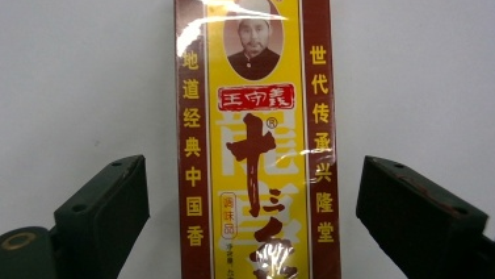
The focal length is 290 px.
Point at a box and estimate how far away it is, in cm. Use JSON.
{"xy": [258, 165], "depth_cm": 10.6}
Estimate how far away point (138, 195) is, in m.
0.090
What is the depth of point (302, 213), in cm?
10.4
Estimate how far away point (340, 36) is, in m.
0.133
